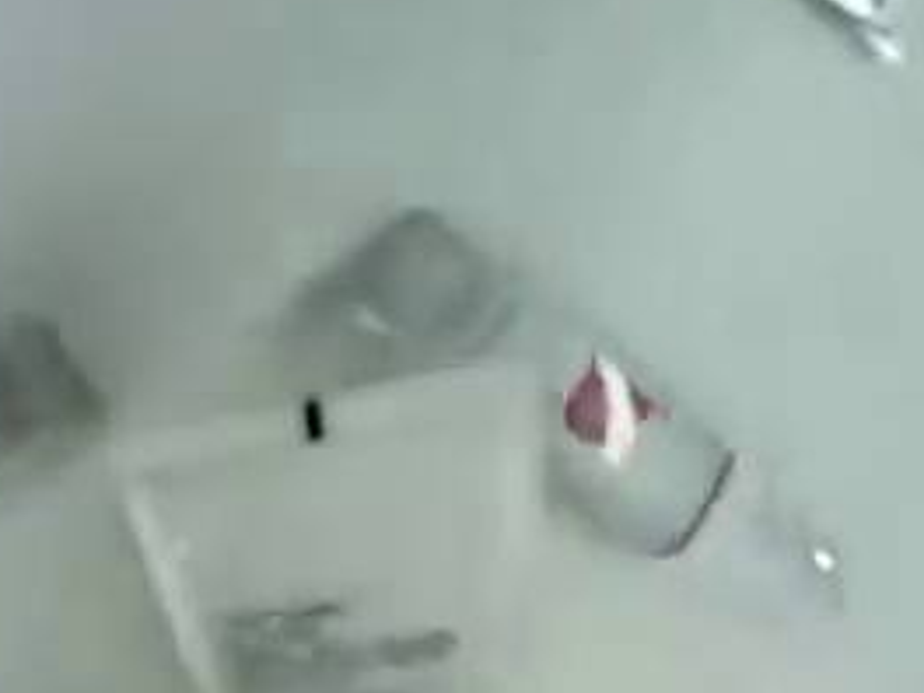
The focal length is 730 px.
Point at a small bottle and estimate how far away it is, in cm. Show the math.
Pixel: (649, 474)
Edges: (555, 473), (631, 368)
Apparent size = √((631 - 555)² + (473 - 368)²) = 130 px
True size ≈ 2.5 cm
Distance from the camera = focal length · true size / apparent size = 730 · 2.5 / 130 = 14.0 cm
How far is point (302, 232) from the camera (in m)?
0.15
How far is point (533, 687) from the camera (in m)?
0.16
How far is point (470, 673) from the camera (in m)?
0.10
